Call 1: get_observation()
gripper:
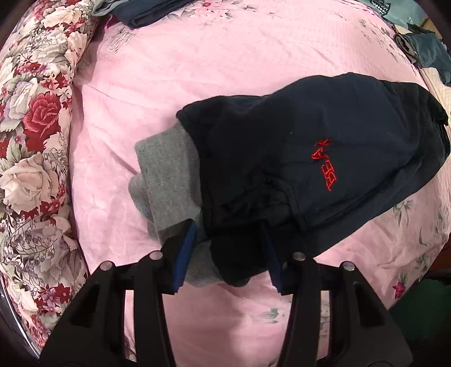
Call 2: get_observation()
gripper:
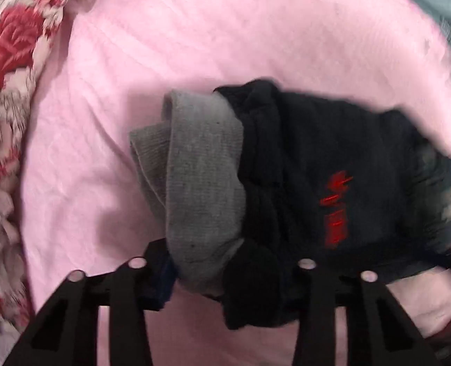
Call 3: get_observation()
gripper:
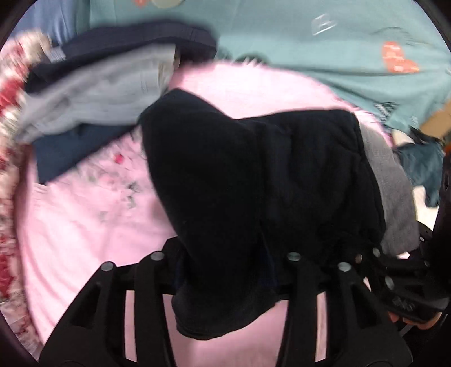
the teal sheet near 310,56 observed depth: 25.7 cm
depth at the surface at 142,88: 15.3 cm
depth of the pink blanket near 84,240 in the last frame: 16.4 cm
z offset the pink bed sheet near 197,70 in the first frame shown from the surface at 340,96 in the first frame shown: 5.1 cm
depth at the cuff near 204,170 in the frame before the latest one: 8.4 cm
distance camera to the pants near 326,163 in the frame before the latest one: 13.4 cm
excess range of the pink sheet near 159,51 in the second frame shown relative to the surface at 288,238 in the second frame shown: 3.6 cm
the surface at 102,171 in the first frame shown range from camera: 15.4 cm
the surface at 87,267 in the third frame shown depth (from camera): 15.2 cm
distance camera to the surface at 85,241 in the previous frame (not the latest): 12.6 cm
